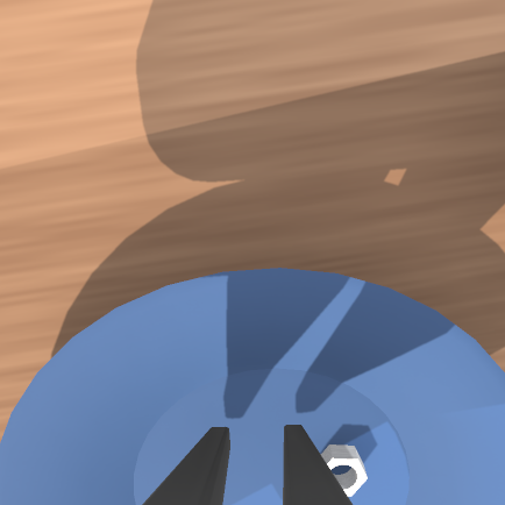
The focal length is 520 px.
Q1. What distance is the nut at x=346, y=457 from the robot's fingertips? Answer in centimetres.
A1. Roughly 2.6 cm

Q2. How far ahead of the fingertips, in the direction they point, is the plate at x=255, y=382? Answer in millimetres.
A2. Roughly 6 mm

